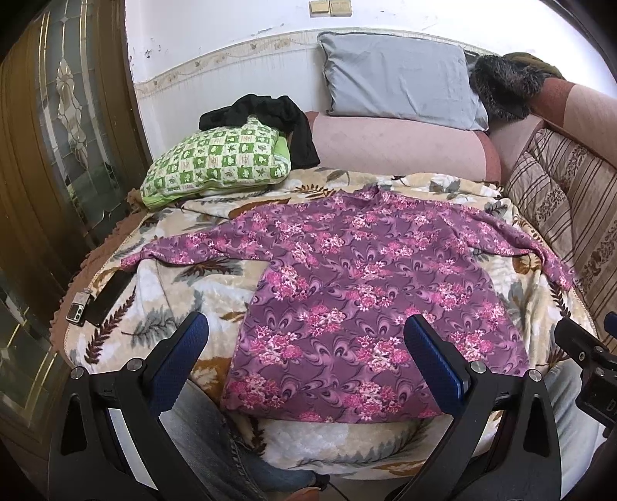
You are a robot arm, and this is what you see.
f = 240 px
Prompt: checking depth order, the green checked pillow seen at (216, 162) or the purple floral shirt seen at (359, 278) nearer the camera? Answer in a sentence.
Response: Out of the green checked pillow seen at (216, 162) and the purple floral shirt seen at (359, 278), closest to the camera is the purple floral shirt.

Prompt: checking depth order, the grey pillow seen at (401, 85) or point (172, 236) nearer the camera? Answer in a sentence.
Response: Out of the grey pillow seen at (401, 85) and point (172, 236), closest to the camera is point (172, 236).

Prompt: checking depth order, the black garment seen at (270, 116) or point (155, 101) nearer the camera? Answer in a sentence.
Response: Out of the black garment seen at (270, 116) and point (155, 101), closest to the camera is the black garment seen at (270, 116).

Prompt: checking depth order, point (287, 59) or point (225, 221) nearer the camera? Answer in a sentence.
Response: Out of point (287, 59) and point (225, 221), closest to the camera is point (225, 221).

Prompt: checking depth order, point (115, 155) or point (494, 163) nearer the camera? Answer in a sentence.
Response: Out of point (115, 155) and point (494, 163), closest to the camera is point (494, 163).

